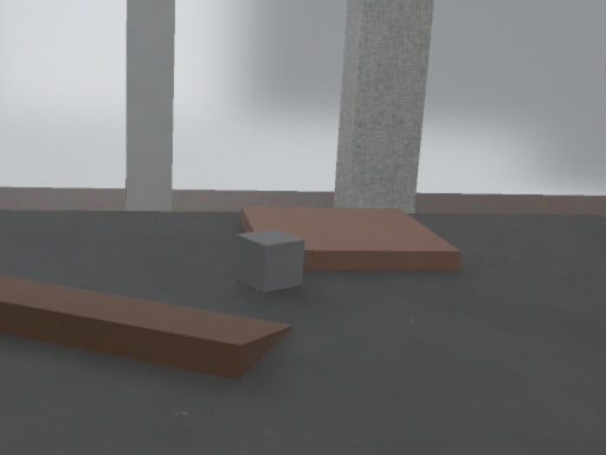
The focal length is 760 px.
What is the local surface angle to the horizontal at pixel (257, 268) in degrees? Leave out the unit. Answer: 90
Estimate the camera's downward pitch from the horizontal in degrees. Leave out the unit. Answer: 13
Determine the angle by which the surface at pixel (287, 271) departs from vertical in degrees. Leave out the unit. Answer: 0
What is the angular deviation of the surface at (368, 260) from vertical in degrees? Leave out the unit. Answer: 0
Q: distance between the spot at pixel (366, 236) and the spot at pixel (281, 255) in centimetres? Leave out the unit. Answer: 8.5
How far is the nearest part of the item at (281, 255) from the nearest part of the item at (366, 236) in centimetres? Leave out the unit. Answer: 0.7
